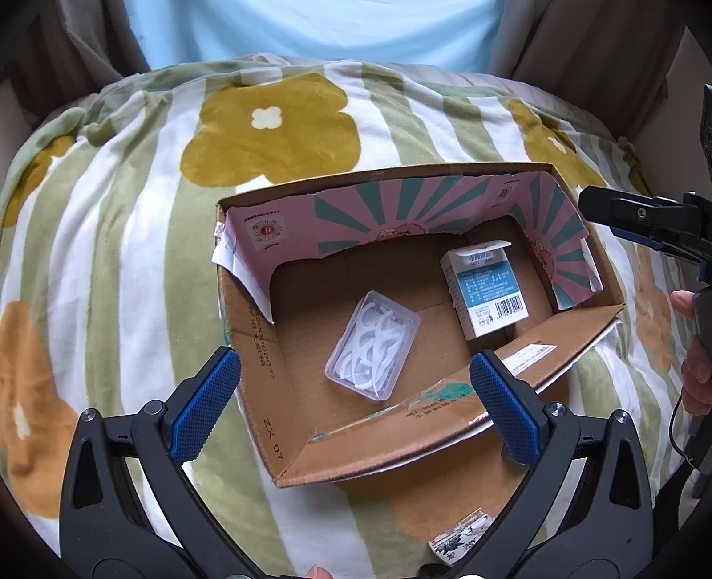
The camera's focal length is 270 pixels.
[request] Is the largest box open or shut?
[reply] The largest box is open at the top.
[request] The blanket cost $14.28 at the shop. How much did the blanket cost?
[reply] The blanket cost $14.28.
[request] What distance is the spot at (244, 510) from the camera at, in cm? A rough figure will do.
[reply] 17
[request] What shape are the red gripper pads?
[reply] The gripper pads are blue, not red, and look roughly rectangular.
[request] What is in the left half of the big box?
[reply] It is a small clear plastic case with white curved items inside.
[request] I'm trying to figure out if the cardboard box at (267, 401) or the blue-and-white carton at (487, 287) is closer to the camera. Which?
[reply] cardboard box
